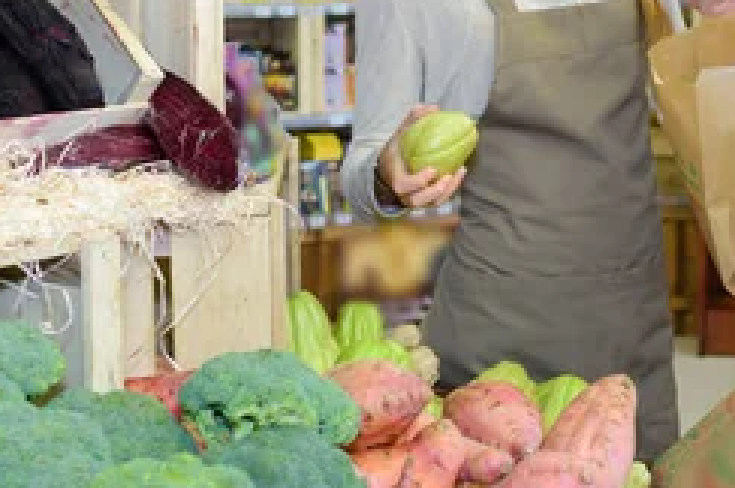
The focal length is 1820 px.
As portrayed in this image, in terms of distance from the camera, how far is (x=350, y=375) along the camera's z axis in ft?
6.74

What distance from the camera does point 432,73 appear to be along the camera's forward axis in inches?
109

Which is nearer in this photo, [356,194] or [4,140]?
[4,140]

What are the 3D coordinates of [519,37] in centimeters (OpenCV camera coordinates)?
(23, -31, 273)

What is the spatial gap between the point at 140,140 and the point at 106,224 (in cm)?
22

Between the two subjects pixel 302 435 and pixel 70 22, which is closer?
pixel 302 435

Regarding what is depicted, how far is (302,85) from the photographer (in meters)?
7.04

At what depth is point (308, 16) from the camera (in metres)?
6.97

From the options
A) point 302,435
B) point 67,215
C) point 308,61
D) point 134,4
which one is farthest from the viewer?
point 308,61

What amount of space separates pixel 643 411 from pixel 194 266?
874mm

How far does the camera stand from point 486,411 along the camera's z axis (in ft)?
6.96

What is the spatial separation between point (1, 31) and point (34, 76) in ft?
0.26

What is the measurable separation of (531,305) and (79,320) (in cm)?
83

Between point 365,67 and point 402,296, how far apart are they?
4.16 m

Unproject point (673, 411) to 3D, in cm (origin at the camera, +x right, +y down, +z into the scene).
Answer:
(49, 27, 294)

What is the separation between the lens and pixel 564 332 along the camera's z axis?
109 inches

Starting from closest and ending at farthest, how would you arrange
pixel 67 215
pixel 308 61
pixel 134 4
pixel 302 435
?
pixel 302 435
pixel 67 215
pixel 134 4
pixel 308 61

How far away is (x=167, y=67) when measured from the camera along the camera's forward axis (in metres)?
2.51

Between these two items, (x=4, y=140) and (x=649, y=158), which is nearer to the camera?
(x=4, y=140)

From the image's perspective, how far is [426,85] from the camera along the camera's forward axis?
2.80 m

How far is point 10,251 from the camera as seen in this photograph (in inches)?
80.0

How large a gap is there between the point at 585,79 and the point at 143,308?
0.82 m

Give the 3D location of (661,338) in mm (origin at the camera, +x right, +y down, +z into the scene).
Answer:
(464, 150, 2870)
